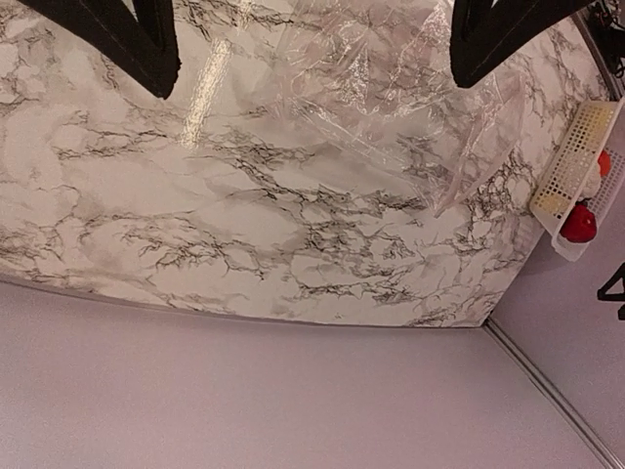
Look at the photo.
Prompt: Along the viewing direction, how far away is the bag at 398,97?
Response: Around 38.9 centimetres.

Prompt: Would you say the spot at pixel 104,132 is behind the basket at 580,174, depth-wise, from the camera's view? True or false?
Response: False.

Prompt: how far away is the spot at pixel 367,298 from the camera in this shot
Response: Around 56.3 centimetres.

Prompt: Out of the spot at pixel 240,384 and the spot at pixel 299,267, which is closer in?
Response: The spot at pixel 240,384.

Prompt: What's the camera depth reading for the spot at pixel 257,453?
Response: Around 31.7 centimetres.

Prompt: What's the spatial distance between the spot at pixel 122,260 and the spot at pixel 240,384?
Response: Around 21.5 centimetres.

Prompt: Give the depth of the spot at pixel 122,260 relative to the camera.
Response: Around 36.4 centimetres.

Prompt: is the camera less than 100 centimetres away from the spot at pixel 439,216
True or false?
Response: True.

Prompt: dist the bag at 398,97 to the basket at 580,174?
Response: Around 40.9 centimetres.

